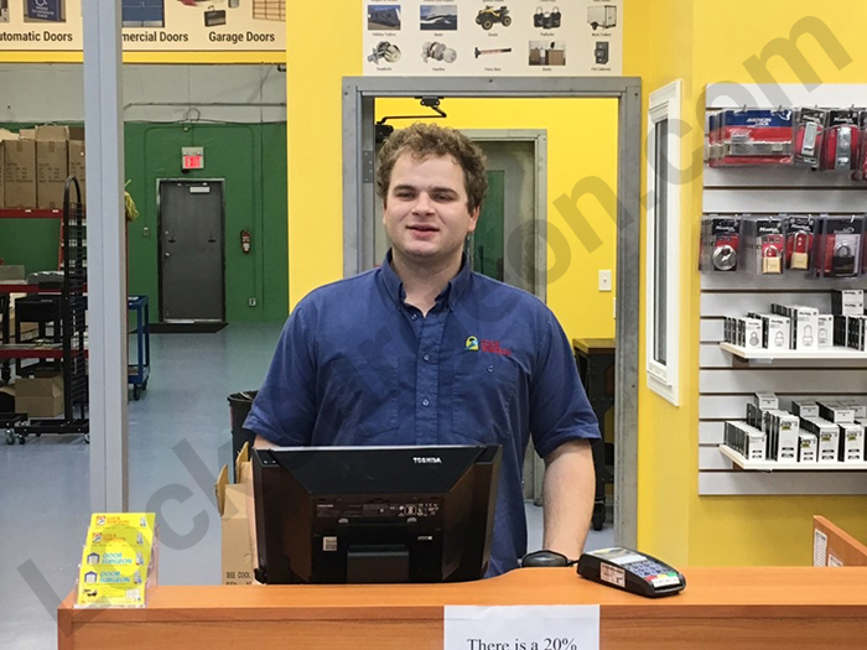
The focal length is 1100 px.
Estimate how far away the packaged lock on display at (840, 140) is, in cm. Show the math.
Edge pixels: (847, 109), (841, 171)
True size ~ 23.9 cm
Size in pixels = sqrt((847 - 841)**2 + (171 - 109)**2) = 62 px
Depth = focal length * true size / size in pixels = 1100 * 23.9 / 62 = 424.0 cm
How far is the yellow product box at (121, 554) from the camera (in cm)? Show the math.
Edge pixels: (115, 513), (116, 607)
True size ~ 15.4 cm
Size in pixels = sqrt((116 - 115)**2 + (607 - 513)**2) = 94 px
Depth = focal length * true size / size in pixels = 1100 * 15.4 / 94 = 180.2 cm
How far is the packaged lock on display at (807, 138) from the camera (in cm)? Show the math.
Edge pixels: (810, 108), (806, 166)
True size ~ 22.4 cm
Size in pixels = sqrt((810 - 806)**2 + (166 - 108)**2) = 58 px
Depth = focal length * true size / size in pixels = 1100 * 22.4 / 58 = 424.8 cm
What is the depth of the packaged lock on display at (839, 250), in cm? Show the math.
Edge pixels: (838, 214), (838, 278)
True size ~ 24.2 cm
Size in pixels = 278 - 214 = 64 px
Depth = focal length * true size / size in pixels = 1100 * 24.2 / 64 = 415.9 cm
